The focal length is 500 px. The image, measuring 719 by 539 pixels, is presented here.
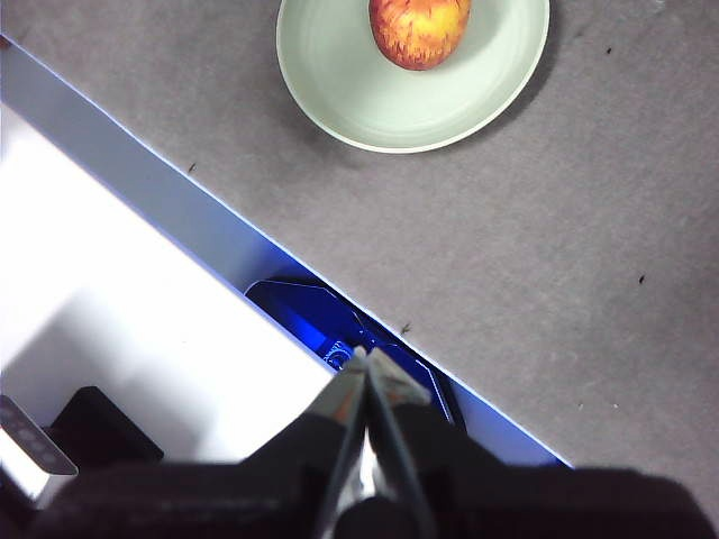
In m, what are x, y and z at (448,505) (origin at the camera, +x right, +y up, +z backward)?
(0.010, -0.028, -0.061)

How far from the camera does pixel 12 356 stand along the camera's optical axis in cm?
42.4

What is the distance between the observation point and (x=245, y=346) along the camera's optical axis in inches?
15.15

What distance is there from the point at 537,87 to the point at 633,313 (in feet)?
0.575

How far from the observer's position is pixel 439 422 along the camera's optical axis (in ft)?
0.307

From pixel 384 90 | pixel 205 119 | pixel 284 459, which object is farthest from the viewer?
pixel 205 119

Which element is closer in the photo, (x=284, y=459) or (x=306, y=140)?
(x=284, y=459)

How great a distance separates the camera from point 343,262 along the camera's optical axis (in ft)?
1.261

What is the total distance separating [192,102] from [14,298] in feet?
0.738

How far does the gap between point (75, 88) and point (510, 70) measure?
1.217ft

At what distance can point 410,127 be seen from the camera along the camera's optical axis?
0.386 meters

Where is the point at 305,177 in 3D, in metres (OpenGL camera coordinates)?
(-0.050, 0.071, -0.399)

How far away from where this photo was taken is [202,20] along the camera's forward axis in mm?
434

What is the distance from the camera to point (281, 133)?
16.05 inches

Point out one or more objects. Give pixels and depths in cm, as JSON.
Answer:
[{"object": "plate", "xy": [382, 101], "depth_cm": 39.3}, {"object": "apple", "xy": [420, 29], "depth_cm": 33.0}]

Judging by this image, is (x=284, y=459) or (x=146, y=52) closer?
(x=284, y=459)

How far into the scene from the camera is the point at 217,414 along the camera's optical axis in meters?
0.382

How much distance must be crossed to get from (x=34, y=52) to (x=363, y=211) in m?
0.348
